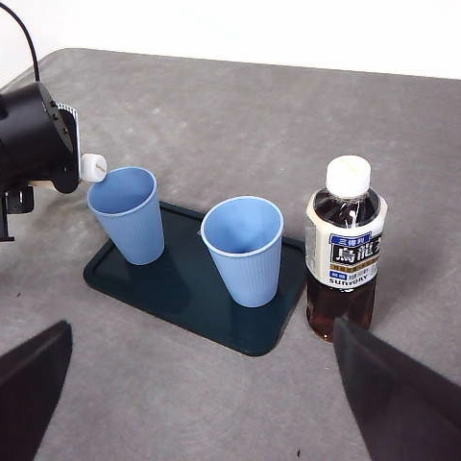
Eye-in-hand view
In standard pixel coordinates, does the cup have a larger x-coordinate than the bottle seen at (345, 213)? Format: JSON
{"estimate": "no"}
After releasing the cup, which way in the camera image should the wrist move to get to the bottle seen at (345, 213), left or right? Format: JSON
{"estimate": "right"}
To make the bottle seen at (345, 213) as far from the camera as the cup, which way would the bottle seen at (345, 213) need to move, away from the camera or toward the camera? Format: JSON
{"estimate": "away from the camera"}
